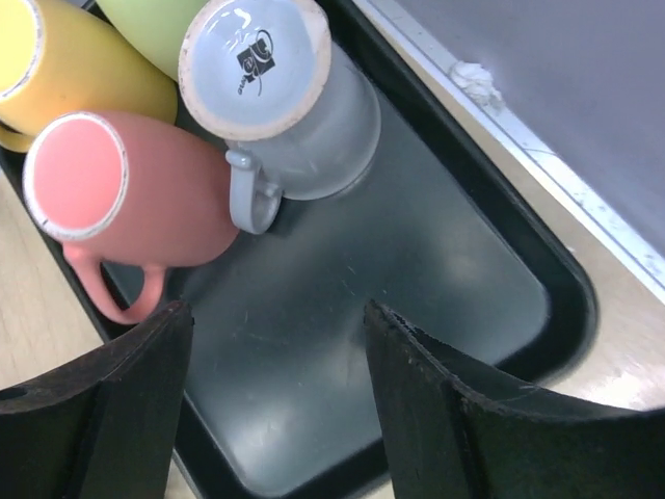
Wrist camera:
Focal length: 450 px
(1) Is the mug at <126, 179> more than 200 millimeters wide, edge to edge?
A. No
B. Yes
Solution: A.
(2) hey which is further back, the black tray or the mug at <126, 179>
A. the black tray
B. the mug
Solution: A.
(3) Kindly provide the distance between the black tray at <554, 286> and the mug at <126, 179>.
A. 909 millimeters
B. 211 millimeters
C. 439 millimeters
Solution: B.
